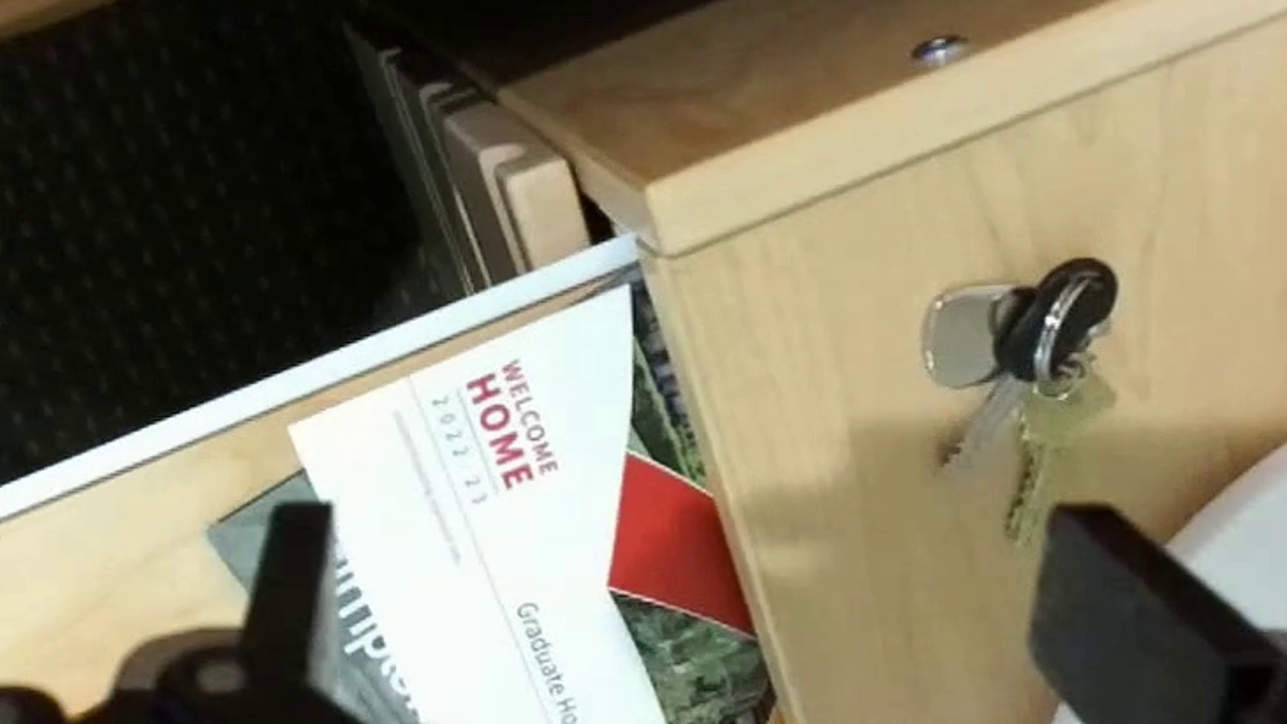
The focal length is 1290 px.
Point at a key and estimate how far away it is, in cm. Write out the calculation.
Position in the image: (1074, 398)
Endpoints: (1011, 502), (1091, 361)
Apparent span = √((1091 − 1011)² + (502 − 361)²) = 162 px
Physical span ≈ 4.2 cm
Distance = focal length × physical span ÷ apparent span = 1290 × 4.2 ÷ 162 = 33.4 cm
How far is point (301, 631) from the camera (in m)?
0.126
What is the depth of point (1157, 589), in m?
0.134
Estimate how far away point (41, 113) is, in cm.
99.2
